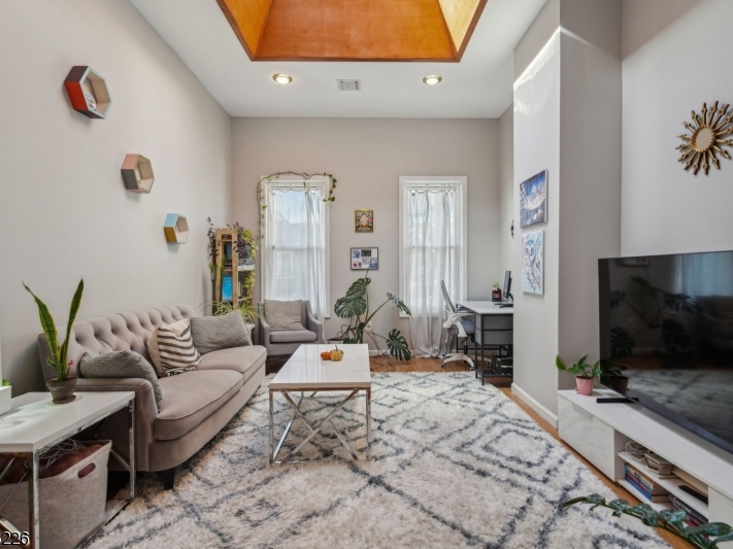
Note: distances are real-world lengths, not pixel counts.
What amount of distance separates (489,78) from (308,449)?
3904mm

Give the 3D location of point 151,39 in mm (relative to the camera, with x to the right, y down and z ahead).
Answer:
(-1759, -1921, 3214)

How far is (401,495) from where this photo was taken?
2.02 meters

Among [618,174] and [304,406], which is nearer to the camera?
[618,174]

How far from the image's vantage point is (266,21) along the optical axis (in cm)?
364

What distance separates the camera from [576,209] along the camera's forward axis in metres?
2.67

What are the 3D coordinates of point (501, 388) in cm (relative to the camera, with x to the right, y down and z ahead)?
(132, 111, 378)

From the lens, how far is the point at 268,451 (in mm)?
2488

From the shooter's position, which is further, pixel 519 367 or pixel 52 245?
pixel 519 367

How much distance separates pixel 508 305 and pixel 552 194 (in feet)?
5.74

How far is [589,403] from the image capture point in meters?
2.34

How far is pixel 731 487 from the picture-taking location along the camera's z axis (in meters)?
1.47

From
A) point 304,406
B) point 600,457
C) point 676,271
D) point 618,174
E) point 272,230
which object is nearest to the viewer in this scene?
point 676,271

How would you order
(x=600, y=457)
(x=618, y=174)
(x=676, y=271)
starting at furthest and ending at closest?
(x=618, y=174)
(x=600, y=457)
(x=676, y=271)

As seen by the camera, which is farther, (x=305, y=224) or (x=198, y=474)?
(x=305, y=224)

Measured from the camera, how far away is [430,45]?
3.68m

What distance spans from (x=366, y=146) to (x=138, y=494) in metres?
4.38

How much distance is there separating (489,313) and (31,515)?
3.40m

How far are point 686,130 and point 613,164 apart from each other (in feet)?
1.84

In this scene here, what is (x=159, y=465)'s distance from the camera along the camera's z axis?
2.06 metres

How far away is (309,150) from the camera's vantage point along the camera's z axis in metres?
5.14

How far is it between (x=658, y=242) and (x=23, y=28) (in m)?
3.68

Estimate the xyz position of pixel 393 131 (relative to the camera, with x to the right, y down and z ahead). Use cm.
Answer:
(36, -191, 518)
